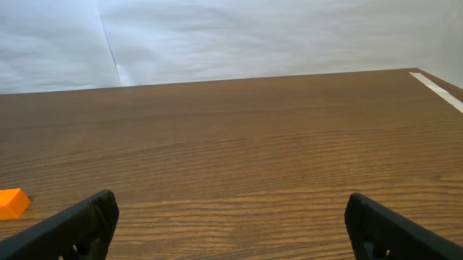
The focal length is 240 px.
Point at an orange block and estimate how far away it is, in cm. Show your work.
Pixel: (15, 201)
Edges: (15, 188), (15, 218)
Size in the image = 218 - 188 = 30 px
Physical size ~ 3.6 cm
Distance = focal length * physical size / size in the image = 240 * 3.6 / 30 = 28.8 cm
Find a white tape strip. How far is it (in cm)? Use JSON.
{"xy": [431, 85], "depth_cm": 55.2}
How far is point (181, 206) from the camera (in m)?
0.297
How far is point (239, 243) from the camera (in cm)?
25.4
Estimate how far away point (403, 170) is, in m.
0.331
